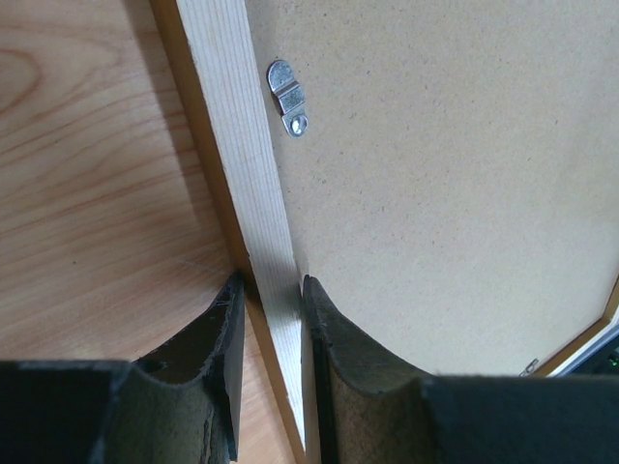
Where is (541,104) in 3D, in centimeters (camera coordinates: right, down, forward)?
(10.9, -6.0, 20.5)

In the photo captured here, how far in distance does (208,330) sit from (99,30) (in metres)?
0.07

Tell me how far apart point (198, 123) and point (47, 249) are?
54 mm

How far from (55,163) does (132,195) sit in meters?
0.02

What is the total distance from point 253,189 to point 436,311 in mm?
149

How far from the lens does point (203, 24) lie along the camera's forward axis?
10.0cm

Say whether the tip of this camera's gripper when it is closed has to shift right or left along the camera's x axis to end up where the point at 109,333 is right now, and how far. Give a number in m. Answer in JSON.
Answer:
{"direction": "left", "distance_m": 0.052}

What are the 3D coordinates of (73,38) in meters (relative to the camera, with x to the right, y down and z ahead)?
(-0.054, -0.044, 0.091)

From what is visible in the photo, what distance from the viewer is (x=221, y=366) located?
0.08 m

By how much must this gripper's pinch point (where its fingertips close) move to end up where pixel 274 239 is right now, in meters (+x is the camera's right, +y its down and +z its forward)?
(0.001, -0.016, -0.007)

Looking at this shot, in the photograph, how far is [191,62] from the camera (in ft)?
0.34

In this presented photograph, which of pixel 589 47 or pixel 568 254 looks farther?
pixel 568 254

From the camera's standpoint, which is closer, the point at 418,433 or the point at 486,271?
the point at 418,433

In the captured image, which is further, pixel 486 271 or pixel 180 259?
pixel 486 271

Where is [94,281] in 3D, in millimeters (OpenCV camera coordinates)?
(-64, 15, 119)

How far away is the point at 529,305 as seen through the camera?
0.996 feet

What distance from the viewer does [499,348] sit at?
0.31 m

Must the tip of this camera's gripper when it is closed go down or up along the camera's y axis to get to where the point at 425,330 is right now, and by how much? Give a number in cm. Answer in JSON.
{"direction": "down", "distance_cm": 3.6}

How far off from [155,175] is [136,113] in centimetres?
1.8

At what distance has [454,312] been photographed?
247 millimetres

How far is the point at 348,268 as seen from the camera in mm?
178

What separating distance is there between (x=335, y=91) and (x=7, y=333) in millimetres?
122

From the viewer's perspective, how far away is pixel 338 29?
4.98 inches

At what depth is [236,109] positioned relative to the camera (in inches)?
4.52

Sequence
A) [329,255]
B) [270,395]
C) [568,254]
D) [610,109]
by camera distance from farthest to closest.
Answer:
[568,254], [610,109], [270,395], [329,255]

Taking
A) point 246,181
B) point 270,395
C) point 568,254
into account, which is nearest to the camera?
point 246,181

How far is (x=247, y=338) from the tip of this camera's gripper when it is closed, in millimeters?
33
